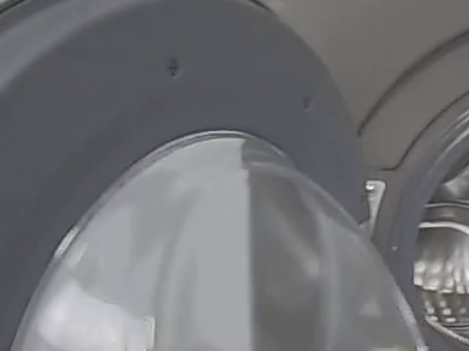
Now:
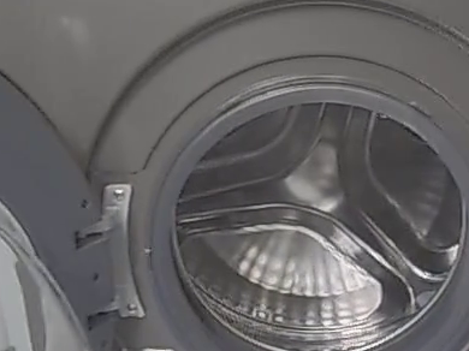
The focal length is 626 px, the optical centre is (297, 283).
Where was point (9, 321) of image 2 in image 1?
hidden
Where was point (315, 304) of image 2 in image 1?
out of view
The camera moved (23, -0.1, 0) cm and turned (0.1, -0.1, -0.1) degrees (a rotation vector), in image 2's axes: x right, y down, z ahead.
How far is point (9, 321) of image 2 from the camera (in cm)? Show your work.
Same point in image 1: hidden, so can't triangulate
Depth ≈ 124.2 cm
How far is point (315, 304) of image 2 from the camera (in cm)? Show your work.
Same point in image 1: out of view, so can't triangulate
Depth ≈ 85.9 cm
